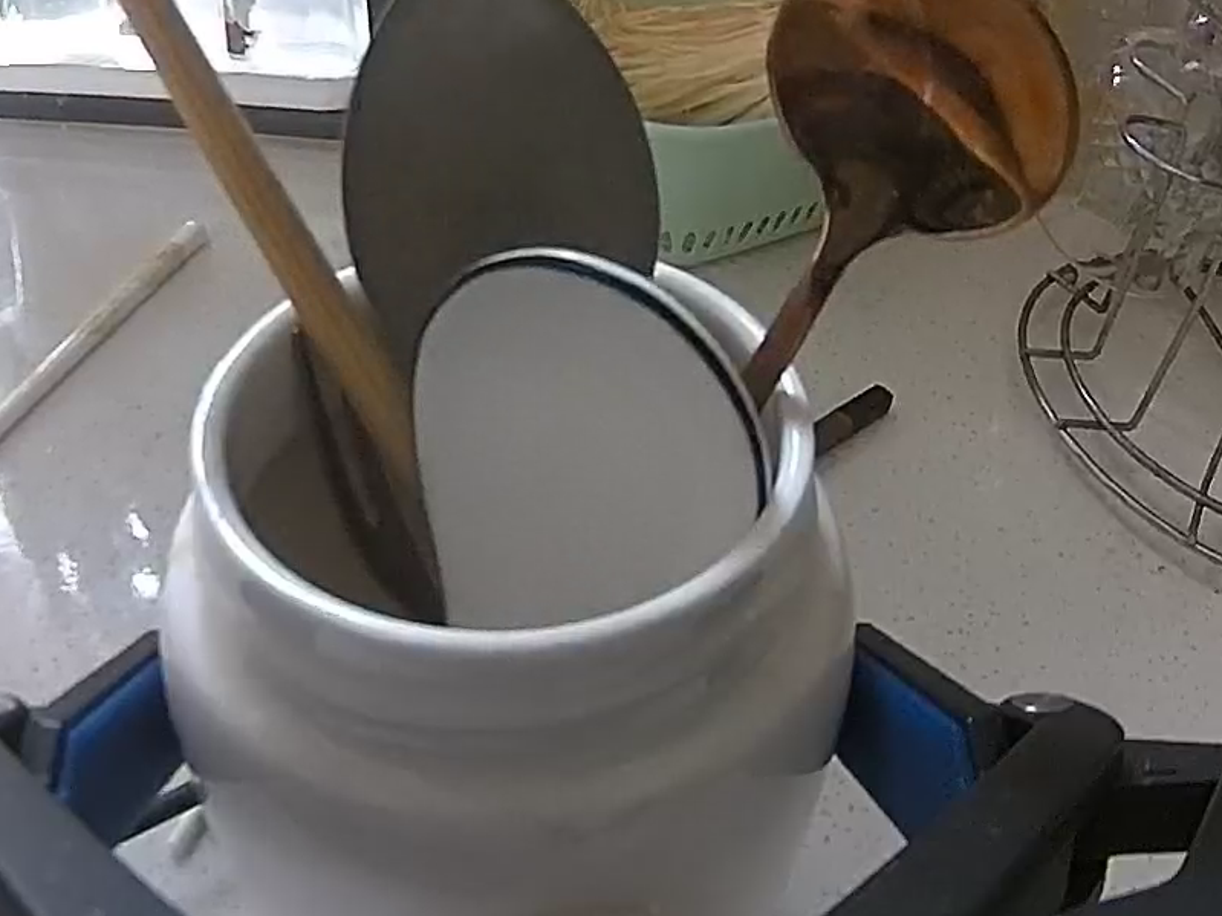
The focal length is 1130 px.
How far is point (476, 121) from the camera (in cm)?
10.9
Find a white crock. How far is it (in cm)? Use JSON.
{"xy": [609, 780], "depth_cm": 9.1}
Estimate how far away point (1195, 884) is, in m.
0.056
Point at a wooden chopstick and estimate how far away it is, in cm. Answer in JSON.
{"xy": [337, 332], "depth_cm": 11.3}
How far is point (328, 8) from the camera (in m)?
0.481
